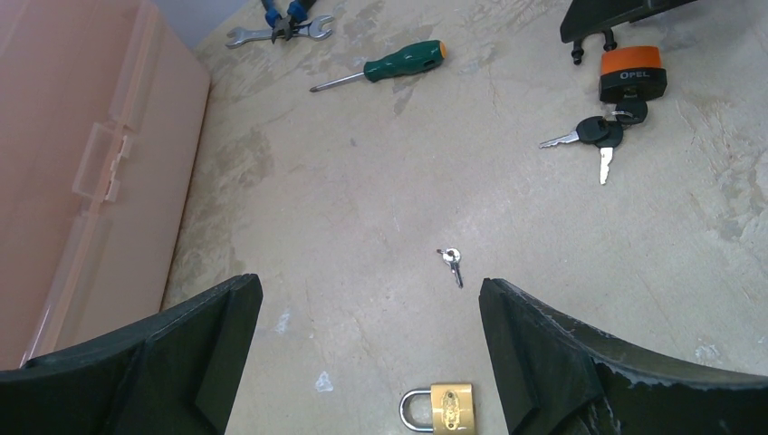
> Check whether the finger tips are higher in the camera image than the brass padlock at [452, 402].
Yes.
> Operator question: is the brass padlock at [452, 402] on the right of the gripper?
Yes.
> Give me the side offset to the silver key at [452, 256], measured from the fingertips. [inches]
Right 2.4 in.
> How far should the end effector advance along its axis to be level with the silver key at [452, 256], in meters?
Around 0.117 m.
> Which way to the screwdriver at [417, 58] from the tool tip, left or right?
Right.
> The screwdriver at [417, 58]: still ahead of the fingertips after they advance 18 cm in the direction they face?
Yes.
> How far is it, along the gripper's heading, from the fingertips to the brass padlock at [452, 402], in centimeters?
Around 0.9 cm.
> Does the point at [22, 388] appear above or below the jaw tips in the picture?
Below.
